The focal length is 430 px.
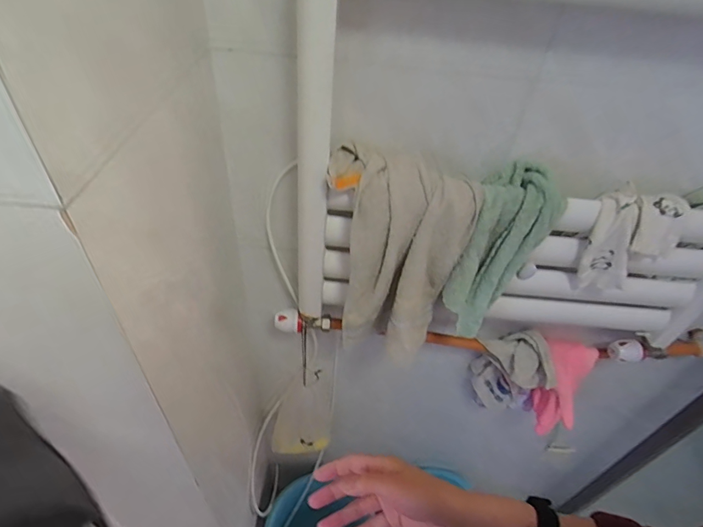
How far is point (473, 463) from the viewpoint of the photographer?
49.03 inches

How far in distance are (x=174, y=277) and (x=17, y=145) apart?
22.8 cm

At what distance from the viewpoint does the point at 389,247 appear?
0.557 m

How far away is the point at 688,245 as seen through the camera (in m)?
0.616

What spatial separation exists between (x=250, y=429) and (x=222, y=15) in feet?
2.899

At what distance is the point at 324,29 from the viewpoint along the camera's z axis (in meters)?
0.415

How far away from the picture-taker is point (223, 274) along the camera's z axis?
2.221 ft

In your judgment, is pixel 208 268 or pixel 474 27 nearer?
pixel 474 27

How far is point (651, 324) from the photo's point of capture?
0.728m

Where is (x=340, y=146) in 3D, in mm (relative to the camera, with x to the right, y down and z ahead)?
(-13, -144, 525)

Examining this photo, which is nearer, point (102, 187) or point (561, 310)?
point (102, 187)

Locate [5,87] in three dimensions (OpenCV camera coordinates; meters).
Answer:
(-0.175, -0.089, 0.217)

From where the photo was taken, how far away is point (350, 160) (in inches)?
21.07

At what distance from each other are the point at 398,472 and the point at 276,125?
0.433 metres

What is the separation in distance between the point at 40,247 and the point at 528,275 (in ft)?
1.964

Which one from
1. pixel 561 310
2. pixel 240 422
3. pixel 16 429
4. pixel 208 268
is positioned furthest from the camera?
pixel 240 422

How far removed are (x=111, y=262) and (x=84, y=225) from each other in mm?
44

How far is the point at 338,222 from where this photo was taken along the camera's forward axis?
0.589 metres

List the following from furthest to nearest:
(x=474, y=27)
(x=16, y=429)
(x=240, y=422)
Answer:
(x=240, y=422) > (x=474, y=27) > (x=16, y=429)

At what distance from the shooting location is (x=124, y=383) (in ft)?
1.518

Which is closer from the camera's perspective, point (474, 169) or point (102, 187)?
point (102, 187)

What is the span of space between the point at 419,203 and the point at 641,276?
39.4 centimetres

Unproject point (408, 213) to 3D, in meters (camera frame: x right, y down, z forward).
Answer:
(0.071, -0.063, 0.535)
